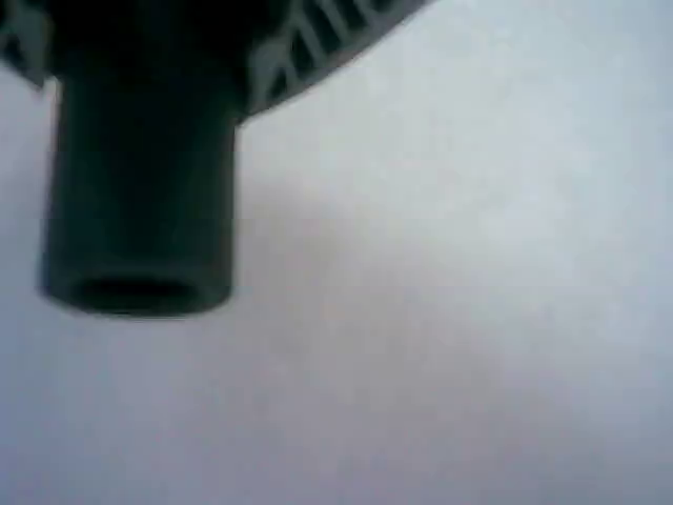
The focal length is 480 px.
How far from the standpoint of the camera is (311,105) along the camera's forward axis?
141 millimetres

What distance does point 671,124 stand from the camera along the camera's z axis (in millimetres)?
137

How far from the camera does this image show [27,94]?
0.146 meters

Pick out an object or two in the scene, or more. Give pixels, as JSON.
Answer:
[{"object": "black sleeve", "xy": [138, 201]}]
